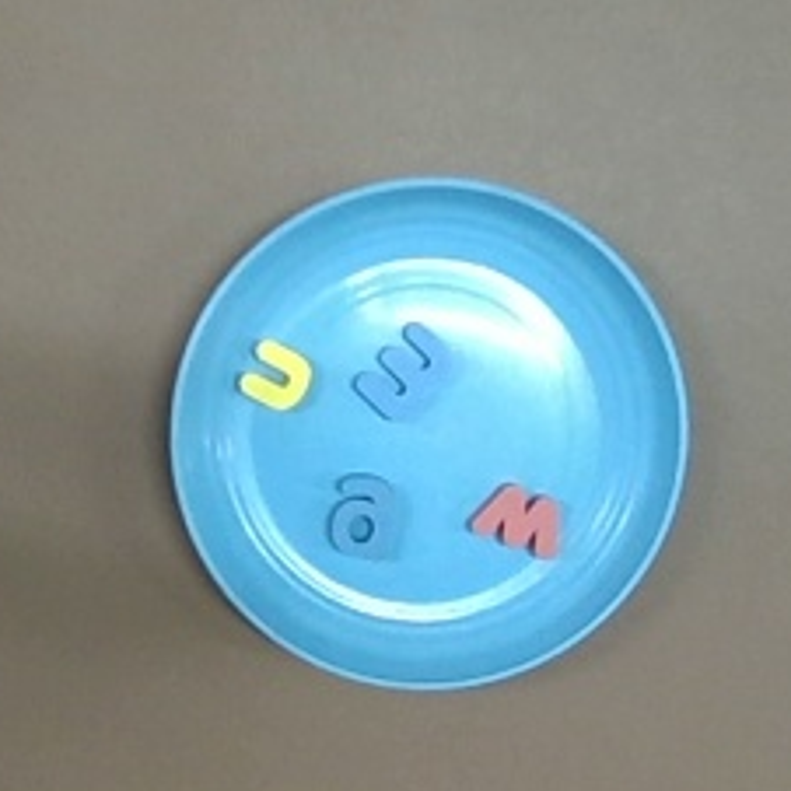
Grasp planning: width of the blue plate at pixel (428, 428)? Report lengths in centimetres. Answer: About 19.6 centimetres across.
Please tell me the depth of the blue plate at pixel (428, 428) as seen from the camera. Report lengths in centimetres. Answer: The blue plate at pixel (428, 428) sits about 53.5 centimetres away.
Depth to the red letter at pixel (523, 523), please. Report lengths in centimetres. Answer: Close to 53.9 centimetres.
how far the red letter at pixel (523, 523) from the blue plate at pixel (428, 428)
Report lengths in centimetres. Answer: approx 5.3 centimetres
